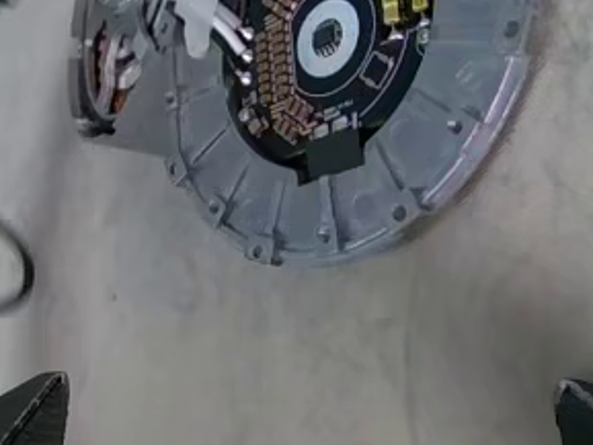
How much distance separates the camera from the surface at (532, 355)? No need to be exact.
130 mm
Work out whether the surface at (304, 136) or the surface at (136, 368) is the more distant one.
the surface at (136, 368)
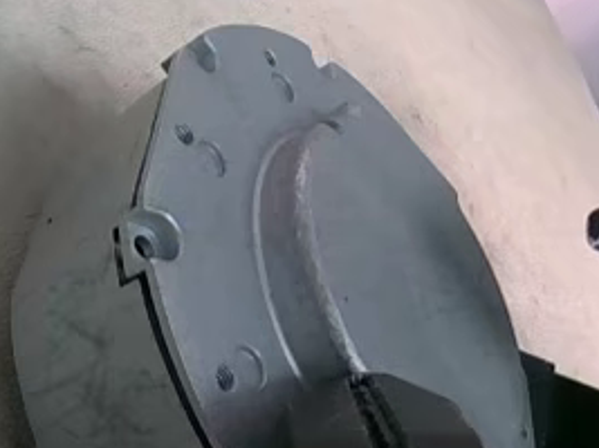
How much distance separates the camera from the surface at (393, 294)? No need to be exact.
124 mm
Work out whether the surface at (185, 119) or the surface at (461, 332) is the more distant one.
the surface at (461, 332)
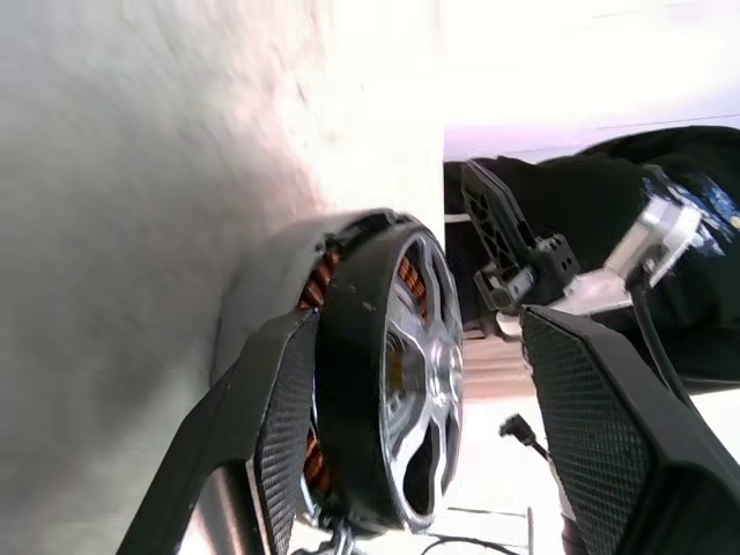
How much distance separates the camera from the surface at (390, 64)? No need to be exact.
298 mm
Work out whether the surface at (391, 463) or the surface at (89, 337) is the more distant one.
the surface at (391, 463)
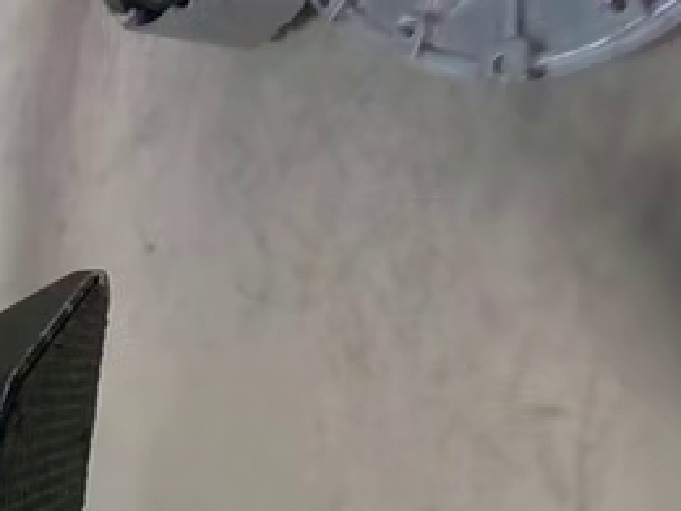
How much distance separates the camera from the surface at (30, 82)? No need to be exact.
373 mm
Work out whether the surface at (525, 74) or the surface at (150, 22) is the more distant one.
the surface at (150, 22)
